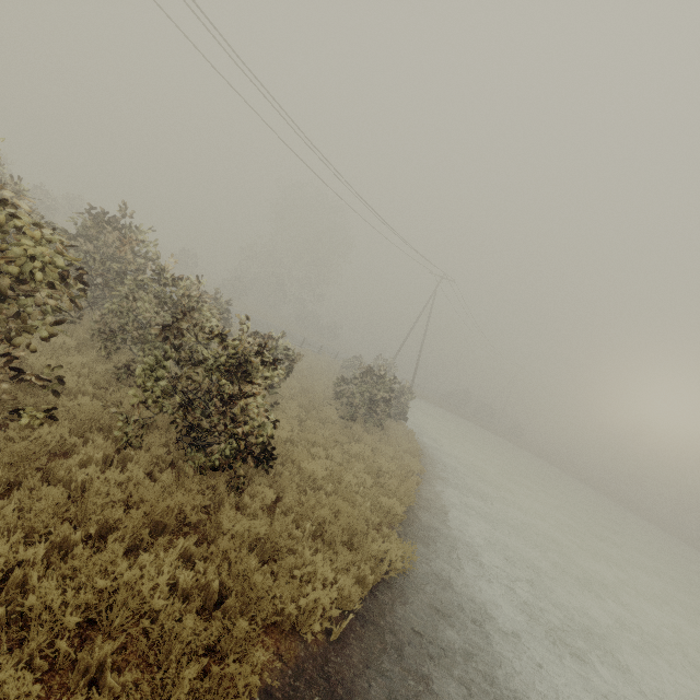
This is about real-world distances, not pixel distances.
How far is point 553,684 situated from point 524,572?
4317 millimetres

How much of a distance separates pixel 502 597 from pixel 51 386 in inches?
409

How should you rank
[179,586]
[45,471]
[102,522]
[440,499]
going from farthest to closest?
[440,499], [45,471], [102,522], [179,586]

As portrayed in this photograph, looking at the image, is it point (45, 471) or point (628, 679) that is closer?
point (45, 471)

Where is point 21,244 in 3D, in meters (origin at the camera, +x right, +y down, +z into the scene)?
(-3.68, -1.18, 3.92)

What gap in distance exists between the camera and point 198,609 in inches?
168

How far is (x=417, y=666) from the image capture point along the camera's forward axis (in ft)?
17.0

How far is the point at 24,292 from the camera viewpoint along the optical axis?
436cm

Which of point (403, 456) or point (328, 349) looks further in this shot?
point (328, 349)

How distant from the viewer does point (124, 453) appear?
6.00 metres

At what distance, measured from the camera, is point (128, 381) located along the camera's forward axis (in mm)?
8570

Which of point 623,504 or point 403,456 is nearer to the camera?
point 403,456

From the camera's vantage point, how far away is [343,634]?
5.00 meters

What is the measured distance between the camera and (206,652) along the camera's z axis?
153 inches

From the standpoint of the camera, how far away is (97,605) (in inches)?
134

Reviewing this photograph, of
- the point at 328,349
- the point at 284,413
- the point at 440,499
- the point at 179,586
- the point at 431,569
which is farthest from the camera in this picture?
the point at 328,349

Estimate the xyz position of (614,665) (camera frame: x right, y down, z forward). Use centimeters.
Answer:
(615, 735, 815)

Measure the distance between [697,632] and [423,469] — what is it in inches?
488

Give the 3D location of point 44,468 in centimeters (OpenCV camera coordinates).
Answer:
(-443, 172, 507)

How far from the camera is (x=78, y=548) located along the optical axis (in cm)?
393
